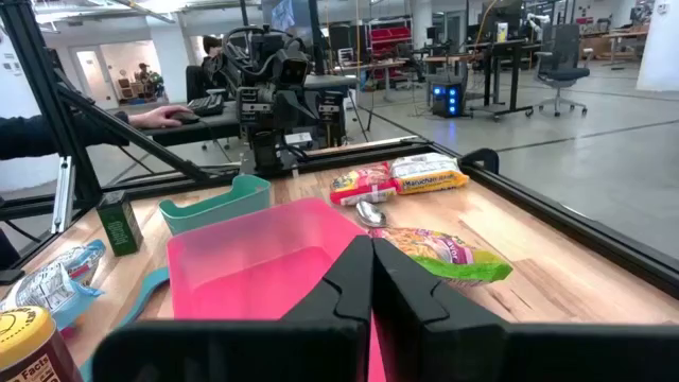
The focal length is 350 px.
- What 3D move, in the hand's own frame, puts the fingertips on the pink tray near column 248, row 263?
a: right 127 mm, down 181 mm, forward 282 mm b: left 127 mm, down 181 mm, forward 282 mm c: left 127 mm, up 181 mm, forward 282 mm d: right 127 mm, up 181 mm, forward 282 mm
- b
